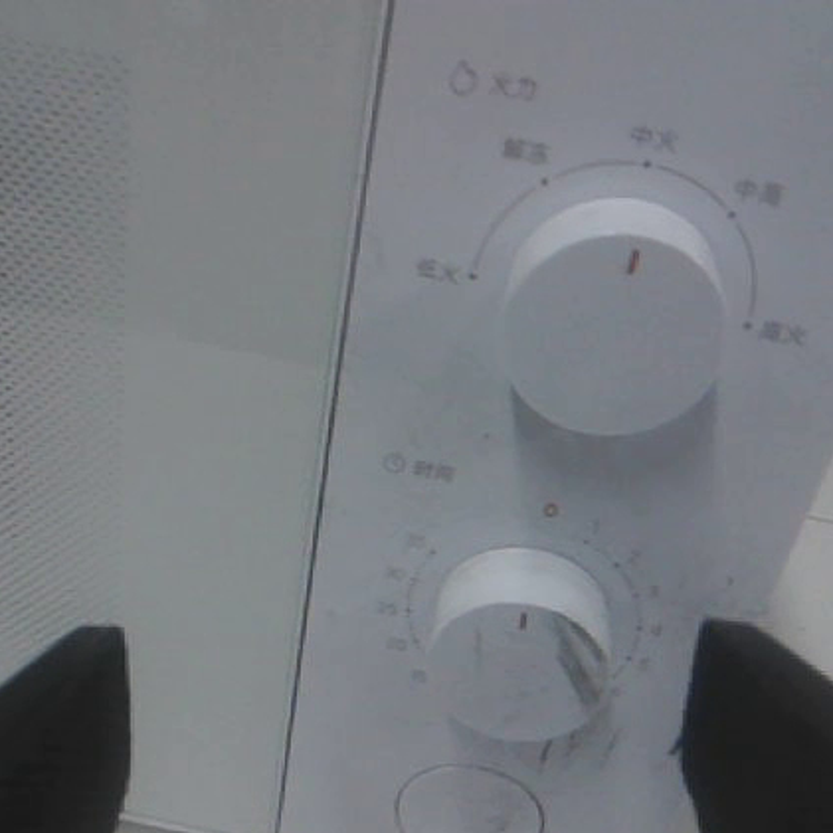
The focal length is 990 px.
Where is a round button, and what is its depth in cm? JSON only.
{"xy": [467, 814], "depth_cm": 24.2}
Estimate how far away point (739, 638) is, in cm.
11.1
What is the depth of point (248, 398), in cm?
19.7
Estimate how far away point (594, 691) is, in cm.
19.6
